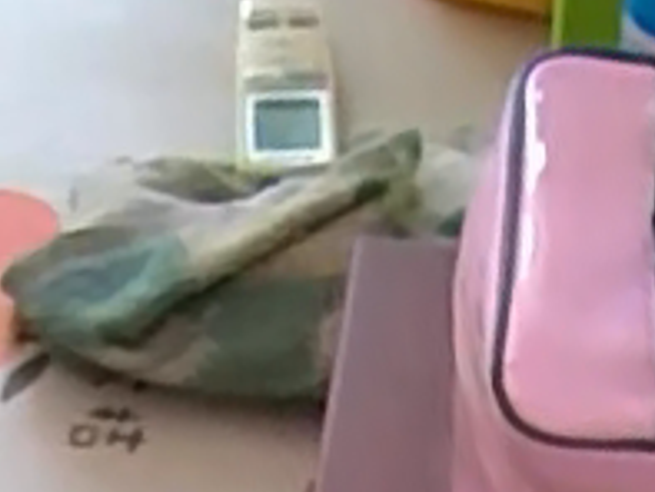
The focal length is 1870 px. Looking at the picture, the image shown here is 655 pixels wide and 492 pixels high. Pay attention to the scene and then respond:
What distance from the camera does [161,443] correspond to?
2.647ft

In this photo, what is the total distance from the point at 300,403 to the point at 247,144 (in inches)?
7.56

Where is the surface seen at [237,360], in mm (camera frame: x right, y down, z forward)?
(-39, 50, 813)

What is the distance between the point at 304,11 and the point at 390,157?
0.169 m

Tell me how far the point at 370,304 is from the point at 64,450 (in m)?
0.159

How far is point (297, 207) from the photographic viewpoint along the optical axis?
0.843 m

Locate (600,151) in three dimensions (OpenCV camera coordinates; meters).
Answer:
(0.088, -0.031, 0.620)

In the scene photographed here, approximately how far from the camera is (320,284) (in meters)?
0.818

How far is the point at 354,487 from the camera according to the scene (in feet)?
2.225

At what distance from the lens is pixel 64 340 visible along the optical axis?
0.818 meters

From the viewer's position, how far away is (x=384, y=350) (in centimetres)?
71.3

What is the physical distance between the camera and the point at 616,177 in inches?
24.00

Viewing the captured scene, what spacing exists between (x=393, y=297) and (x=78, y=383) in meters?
0.165

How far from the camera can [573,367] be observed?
53.2cm

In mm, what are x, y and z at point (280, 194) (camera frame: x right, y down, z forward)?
(-22, -24, 865)

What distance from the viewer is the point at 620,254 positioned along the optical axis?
55.7cm

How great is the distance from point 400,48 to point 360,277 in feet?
0.922
